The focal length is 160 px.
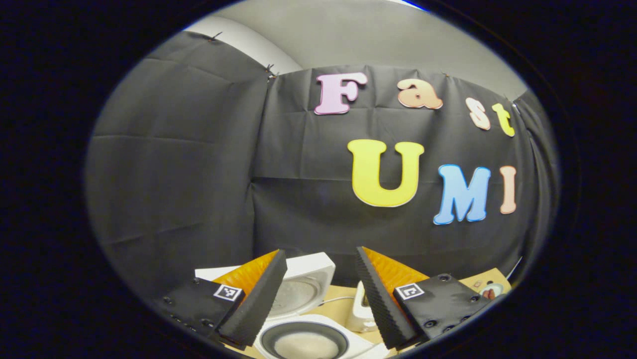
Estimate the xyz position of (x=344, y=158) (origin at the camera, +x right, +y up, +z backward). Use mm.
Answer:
(121, 133, -742)

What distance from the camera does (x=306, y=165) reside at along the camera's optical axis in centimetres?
78.7

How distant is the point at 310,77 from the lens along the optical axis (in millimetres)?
814

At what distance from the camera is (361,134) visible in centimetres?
73.0

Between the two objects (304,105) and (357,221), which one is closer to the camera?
(357,221)

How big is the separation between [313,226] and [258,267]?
687 mm

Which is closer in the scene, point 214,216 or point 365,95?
point 214,216

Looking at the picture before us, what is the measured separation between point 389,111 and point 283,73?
2.818 feet

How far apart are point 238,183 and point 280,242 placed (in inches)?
17.11

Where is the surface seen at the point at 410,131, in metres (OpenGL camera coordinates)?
(0.454, 0.289, -0.661)

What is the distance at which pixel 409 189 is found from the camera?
0.654 metres

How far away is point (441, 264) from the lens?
22.30 inches

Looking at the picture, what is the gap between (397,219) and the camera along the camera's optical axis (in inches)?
26.26

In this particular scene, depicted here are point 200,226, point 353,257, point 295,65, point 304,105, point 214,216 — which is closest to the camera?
point 200,226

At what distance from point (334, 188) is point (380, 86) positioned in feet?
2.317

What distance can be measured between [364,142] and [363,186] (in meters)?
0.239

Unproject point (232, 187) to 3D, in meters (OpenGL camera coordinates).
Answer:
(-0.429, -0.024, -0.698)

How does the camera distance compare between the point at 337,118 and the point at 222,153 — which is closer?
the point at 222,153

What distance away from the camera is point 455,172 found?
0.574 meters

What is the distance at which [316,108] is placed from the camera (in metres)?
0.801

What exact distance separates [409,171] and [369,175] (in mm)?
196

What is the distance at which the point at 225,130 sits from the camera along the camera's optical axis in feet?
2.090

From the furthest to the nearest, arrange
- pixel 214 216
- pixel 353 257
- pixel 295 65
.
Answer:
pixel 295 65 > pixel 353 257 > pixel 214 216
